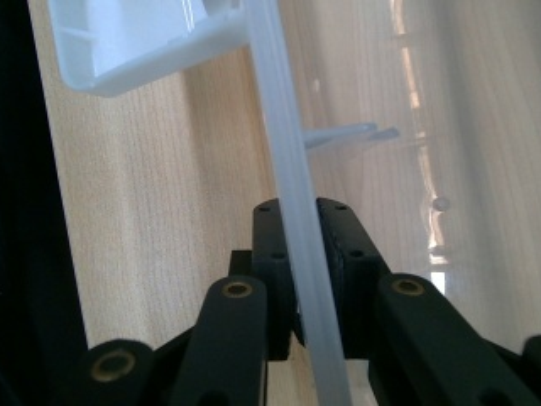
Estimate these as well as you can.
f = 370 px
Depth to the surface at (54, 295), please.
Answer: Looks like 16.7 cm.
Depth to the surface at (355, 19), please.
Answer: Looks like 15.8 cm.
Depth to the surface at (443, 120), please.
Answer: Looks like 15.9 cm.
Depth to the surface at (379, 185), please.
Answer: Looks like 15.7 cm.
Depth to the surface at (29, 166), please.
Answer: Looks like 16.1 cm.
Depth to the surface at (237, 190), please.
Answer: Looks like 15.4 cm.
